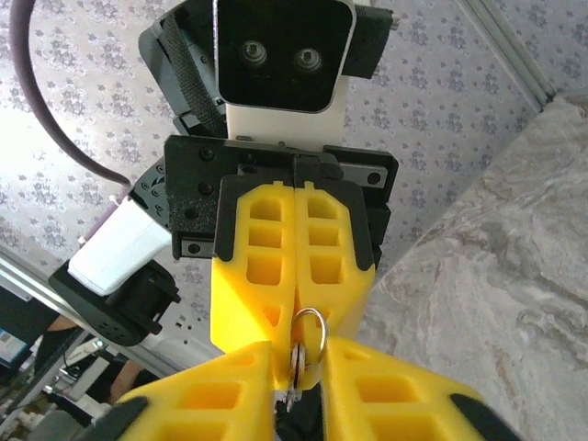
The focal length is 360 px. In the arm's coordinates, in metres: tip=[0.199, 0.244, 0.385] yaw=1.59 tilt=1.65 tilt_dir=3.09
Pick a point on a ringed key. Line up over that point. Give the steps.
Ringed key: at (296, 367)
Spot straight below the gripper: (299, 356)
Error right in the image ~ -0.001 m
Error up in the image ~ -0.002 m
Image right, in the arm's axes = (cos(yaw), sin(yaw)) = (cos(1.59), sin(1.59)) = (-0.019, 1.000)
Image up, in the arm's axes = (-sin(yaw), cos(yaw)) = (-1.000, -0.019)
Move = error right * image right + error up * image up = -0.001 * (-0.019, 1.000) + (-0.002) * (-1.000, -0.019) = (0.002, -0.001) m
Target = tip + move = (0.199, 0.244) + (0.002, -0.001) = (0.201, 0.243) m
Distance to move = sqrt(0.002**2 + (-0.001)**2) = 0.002 m
Lined up before the move (within 0.02 m)? 0.002 < 0.02, so yes
